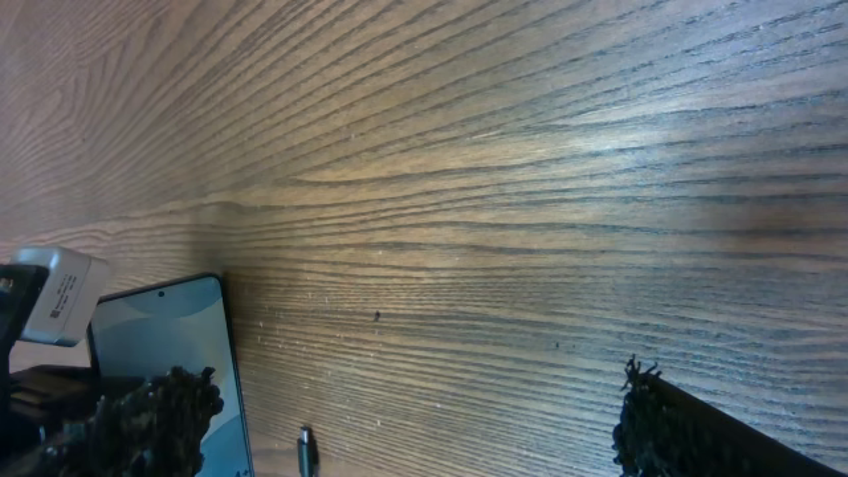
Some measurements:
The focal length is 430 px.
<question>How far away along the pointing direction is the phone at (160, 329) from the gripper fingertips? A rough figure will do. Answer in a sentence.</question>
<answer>Along the tool axis, the phone at (160, 329) sits beyond the tool tip by 5 in.</answer>
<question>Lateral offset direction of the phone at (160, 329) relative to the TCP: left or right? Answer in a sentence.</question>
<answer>With respect to the fingers, the phone at (160, 329) is located on the left.</answer>
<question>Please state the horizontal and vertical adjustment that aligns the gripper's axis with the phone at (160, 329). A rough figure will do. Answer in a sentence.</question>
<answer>To center the phone at (160, 329) on the tool axis, the gripper moves 6 in left and 3 in down.</answer>
